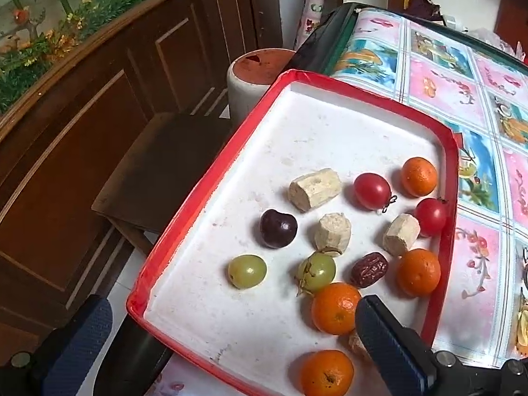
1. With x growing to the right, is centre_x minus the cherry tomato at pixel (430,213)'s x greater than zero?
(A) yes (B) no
B
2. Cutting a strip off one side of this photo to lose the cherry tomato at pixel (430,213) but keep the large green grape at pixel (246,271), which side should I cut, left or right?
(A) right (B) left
A
